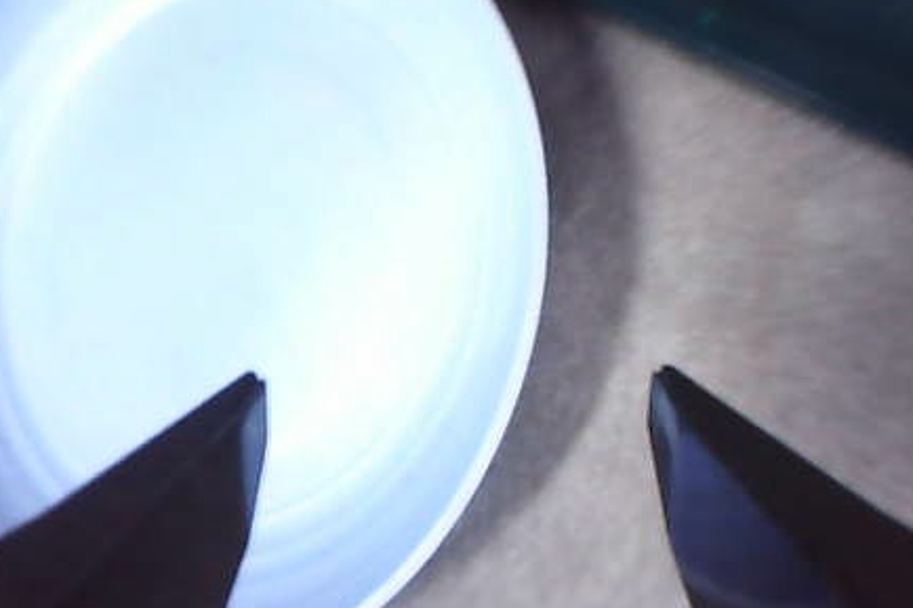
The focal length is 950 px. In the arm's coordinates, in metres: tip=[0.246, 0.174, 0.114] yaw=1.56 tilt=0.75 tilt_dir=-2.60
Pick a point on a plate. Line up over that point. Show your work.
Plate: pixel (190, 217)
Spot straight below the gripper: (644, 408)
Offset right in the picture ≈ -0.123 m
Offset up in the picture ≈ 0.050 m
Picture right, in the arm's axes = (cos(yaw), sin(yaw)) = (cos(1.56), sin(1.56)) = (0.011, 1.000)
Picture up, in the arm's axes = (-sin(yaw), cos(yaw)) = (-1.000, 0.011)
Move = offset right × picture right + offset up × picture up = -0.123 × (0.011, 1.000) + 0.050 × (-1.000, 0.011) = (-0.051, -0.122) m
New position = tip + move = (0.246, 0.174) + (-0.051, -0.122) = (0.195, 0.052) m
Distance to move = √((-0.051)² + (-0.122)²) = 0.132 m
Lined up already (within 0.02 m)? 0.132 ≥ 0.02, so no
